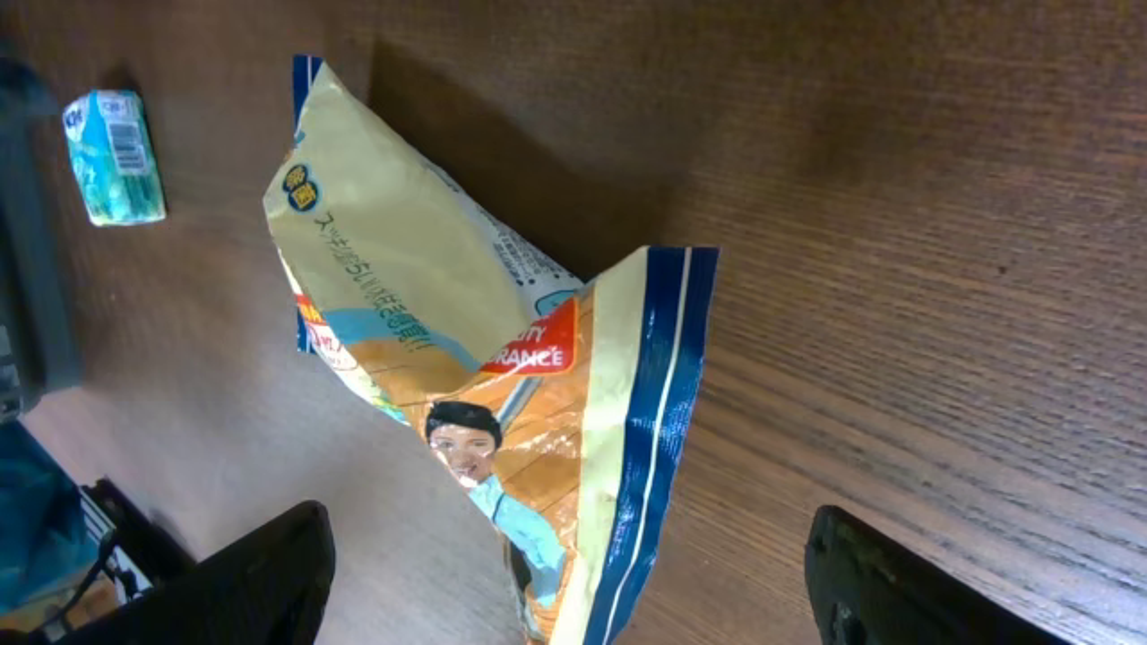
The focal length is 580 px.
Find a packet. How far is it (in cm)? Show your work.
Pixel: (104, 128)
Opposite edges: (96, 92), (127, 225)
Size in the image = sqrt((127 - 96)**2 + (225 - 92)**2) = 137 px
Real size ~ 7.7 cm
Distance = focal length * real size / size in the image = 580 * 7.7 / 137 = 32.6 cm
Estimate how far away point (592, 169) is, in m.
0.19
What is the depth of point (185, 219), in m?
0.36
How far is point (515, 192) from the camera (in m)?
0.21
